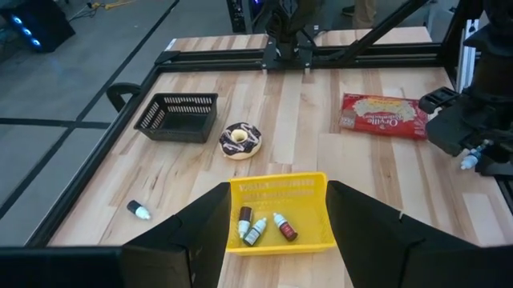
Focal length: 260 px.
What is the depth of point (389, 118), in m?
0.50
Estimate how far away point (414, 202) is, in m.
0.40
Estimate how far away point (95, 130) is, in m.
2.04
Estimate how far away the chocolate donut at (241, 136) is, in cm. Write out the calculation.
True span ≈ 8.1 cm
Edge pixels: (219, 141), (260, 141)
Span in the image = 260 - 219 = 41 px
Distance = focal length × true span / span in the image = 260 × 8.1 / 41 = 51.4 cm
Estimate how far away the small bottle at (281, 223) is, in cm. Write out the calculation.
True span ≈ 5.0 cm
Edge pixels: (273, 213), (294, 239)
Span in the image = √((294 - 273)² + (239 - 213)²) = 33 px
Distance = focal length × true span / span in the image = 260 × 5.0 / 33 = 39.4 cm
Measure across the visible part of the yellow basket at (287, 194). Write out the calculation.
True span ≈ 11.6 cm
Edge pixels: (277, 175), (281, 253)
Span in the image = √((281 - 277)² + (253 - 175)²) = 78 px
